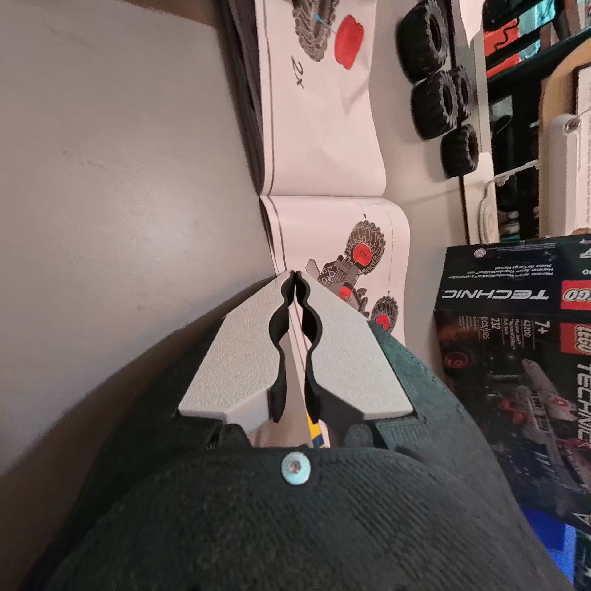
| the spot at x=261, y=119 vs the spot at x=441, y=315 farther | the spot at x=441, y=315 |
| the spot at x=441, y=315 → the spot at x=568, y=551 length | 29.9 centimeters |
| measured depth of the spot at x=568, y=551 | 28.0 centimeters |
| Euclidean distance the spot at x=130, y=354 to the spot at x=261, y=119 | 13.0 centimeters |
